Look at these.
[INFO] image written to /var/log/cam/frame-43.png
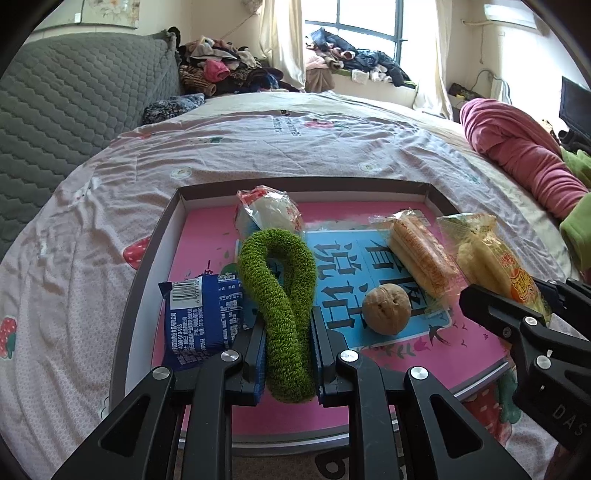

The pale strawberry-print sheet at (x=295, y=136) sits 388 millimeters from the camera.
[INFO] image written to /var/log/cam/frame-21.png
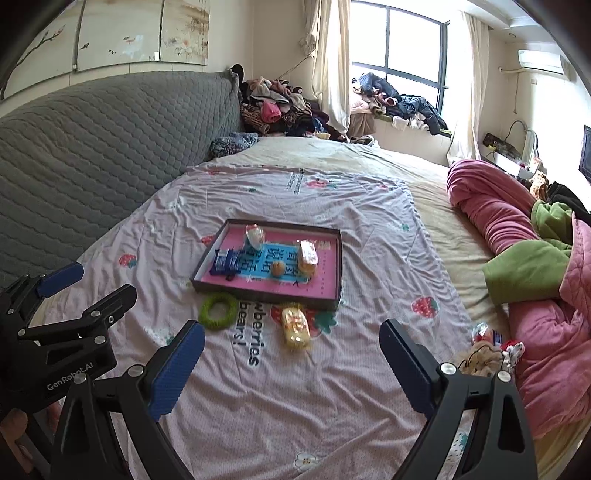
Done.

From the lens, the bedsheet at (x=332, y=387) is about 298 millimeters away.
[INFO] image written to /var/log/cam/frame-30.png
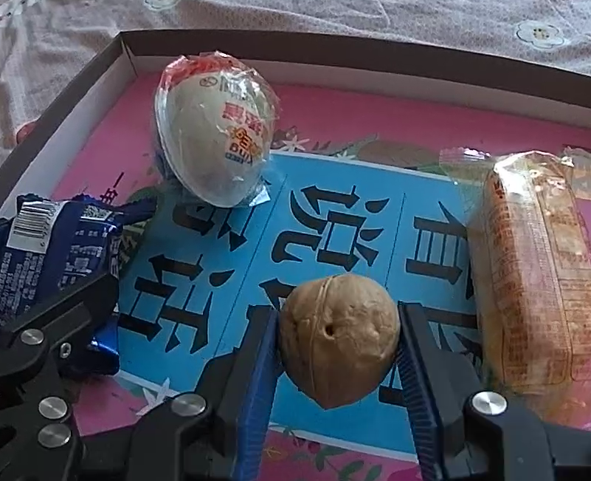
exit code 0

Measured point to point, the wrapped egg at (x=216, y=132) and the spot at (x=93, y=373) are 101 millimeters apart.
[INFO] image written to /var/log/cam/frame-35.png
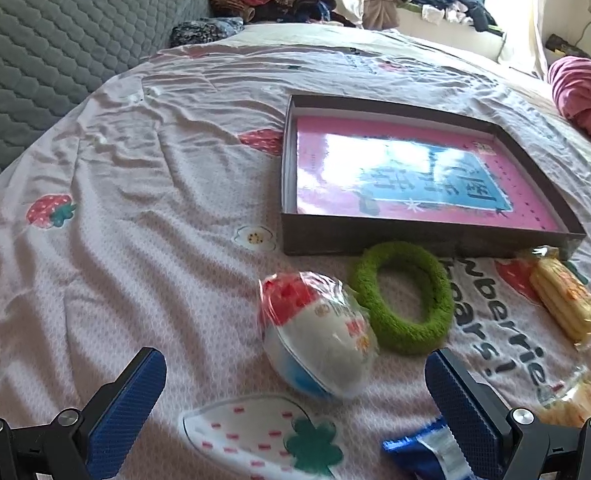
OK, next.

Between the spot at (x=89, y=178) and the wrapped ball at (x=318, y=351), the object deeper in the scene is the spot at (x=89, y=178).
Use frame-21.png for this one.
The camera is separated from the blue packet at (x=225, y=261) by 486 millimeters.
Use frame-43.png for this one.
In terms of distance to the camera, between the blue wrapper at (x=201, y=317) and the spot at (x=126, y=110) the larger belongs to the spot at (x=126, y=110).
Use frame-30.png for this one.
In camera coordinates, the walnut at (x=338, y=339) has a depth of 107 millimeters.
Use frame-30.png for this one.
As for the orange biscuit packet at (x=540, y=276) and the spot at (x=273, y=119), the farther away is the spot at (x=273, y=119).
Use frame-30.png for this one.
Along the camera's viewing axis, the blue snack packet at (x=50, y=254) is 158 millimeters out.
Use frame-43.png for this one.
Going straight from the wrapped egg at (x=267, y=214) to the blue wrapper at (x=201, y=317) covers 83 millimeters.
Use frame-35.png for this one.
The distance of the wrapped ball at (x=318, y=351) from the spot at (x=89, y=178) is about 307 millimeters.
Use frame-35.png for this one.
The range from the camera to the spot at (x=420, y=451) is 110 millimeters.
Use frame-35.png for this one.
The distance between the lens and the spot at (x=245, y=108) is 397 millimeters.
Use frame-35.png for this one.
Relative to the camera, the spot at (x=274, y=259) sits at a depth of 218 millimeters.
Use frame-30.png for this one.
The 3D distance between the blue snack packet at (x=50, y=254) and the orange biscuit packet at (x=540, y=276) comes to 173 millimeters.
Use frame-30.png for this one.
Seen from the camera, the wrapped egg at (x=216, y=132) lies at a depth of 159 millimeters.
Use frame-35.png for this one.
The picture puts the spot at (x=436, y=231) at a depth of 212 millimeters.
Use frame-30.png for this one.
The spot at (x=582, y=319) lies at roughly 116 millimeters from the camera.
